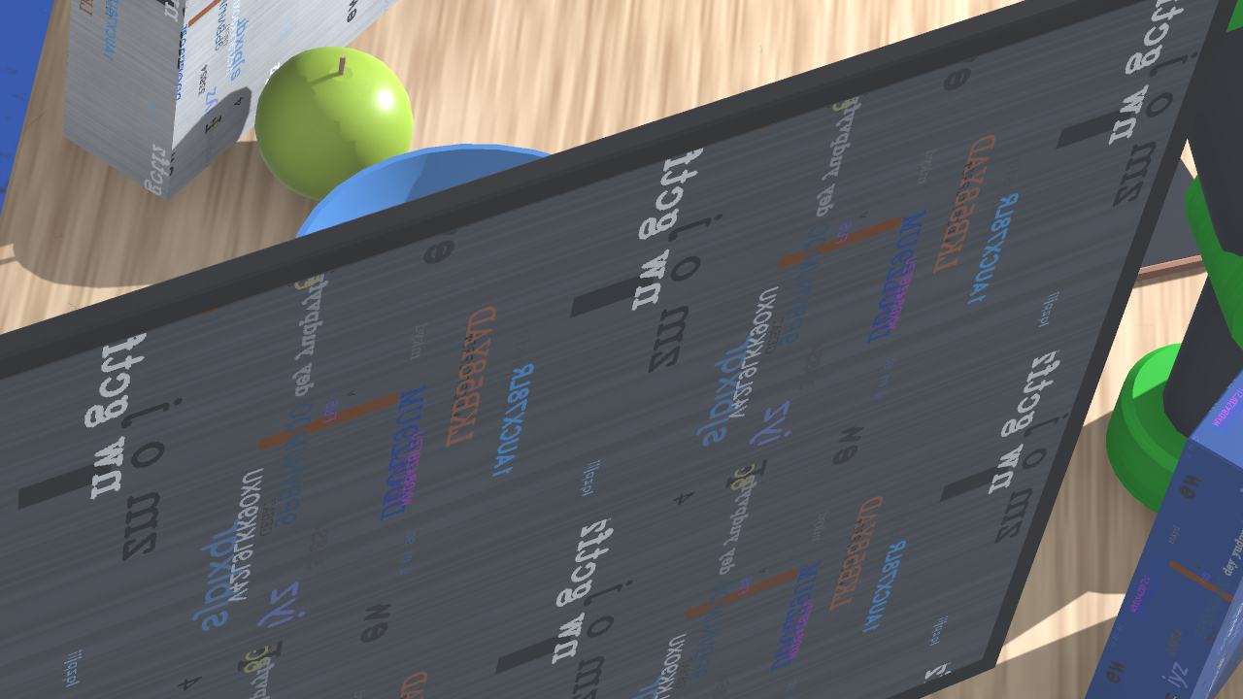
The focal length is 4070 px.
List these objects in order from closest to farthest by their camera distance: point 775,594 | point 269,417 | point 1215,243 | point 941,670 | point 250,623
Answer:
point 269,417
point 250,623
point 775,594
point 941,670
point 1215,243

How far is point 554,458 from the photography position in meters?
1.243

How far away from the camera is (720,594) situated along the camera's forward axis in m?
1.363

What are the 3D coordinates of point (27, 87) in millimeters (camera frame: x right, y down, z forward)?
(-396, -174, 2710)

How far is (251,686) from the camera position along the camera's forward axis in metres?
1.247

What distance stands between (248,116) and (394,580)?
548 mm

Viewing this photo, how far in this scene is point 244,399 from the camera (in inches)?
44.60

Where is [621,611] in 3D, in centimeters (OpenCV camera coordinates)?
(0.0, 8.6, 133.5)

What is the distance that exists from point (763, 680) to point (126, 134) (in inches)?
17.49

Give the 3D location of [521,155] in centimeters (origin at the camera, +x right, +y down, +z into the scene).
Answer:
(-4.2, -8.1, 170.8)

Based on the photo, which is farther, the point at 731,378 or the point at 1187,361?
the point at 1187,361

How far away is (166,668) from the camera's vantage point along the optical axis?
3.982 ft

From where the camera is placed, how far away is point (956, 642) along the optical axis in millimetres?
1485

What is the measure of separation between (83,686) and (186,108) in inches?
21.32

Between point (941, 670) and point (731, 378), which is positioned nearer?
point (731, 378)

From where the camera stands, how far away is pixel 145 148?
171.9 centimetres

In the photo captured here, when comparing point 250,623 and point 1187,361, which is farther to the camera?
point 1187,361

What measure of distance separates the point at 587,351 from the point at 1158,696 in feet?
1.480

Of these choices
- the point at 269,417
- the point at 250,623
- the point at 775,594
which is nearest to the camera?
the point at 269,417

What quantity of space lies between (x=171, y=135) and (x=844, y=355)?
19.52 inches

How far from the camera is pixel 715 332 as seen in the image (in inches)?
48.78

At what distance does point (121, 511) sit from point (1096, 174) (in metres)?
0.343

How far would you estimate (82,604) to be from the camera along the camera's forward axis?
116.5 cm
